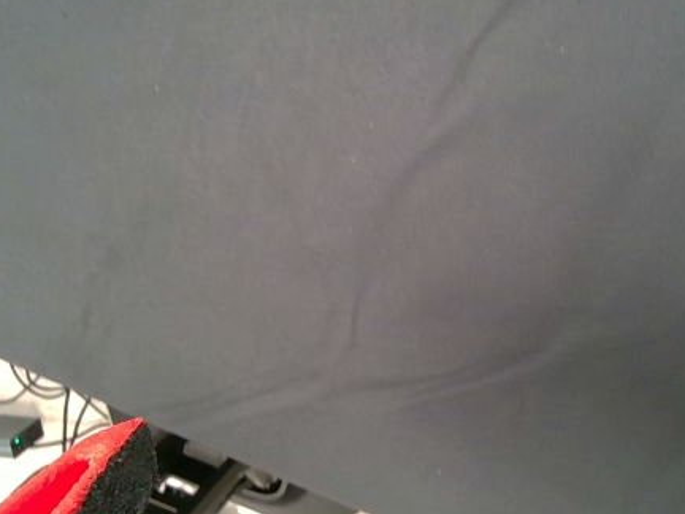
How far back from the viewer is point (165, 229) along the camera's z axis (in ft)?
0.89

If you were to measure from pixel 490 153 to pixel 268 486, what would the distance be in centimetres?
82.8

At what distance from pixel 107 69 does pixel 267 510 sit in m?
0.86

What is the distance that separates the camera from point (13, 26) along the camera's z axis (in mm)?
260

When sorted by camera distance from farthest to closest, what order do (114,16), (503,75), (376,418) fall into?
(376,418)
(114,16)
(503,75)

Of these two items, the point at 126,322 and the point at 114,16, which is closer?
the point at 114,16

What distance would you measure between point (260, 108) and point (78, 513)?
0.641ft

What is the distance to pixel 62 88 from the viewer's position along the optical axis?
26.2cm

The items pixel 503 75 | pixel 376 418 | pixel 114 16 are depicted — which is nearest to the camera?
pixel 503 75

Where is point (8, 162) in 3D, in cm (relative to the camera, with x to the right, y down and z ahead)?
(-14.3, -4.0, 27.8)

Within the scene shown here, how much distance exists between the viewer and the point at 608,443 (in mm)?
253

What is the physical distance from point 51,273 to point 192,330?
0.228 feet

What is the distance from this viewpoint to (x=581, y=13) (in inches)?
8.51

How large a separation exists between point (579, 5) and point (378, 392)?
0.570ft

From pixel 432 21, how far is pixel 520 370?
0.14 meters

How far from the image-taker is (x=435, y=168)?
24.1 centimetres

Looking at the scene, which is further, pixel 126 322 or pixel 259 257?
pixel 126 322

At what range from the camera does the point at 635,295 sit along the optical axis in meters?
0.24

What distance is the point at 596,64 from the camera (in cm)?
21.9

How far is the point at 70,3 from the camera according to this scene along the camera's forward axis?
0.830 feet

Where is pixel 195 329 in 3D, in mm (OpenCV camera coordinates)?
(-66, 33, 281)

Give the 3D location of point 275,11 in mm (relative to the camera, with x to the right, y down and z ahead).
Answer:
(-25, -92, 239)
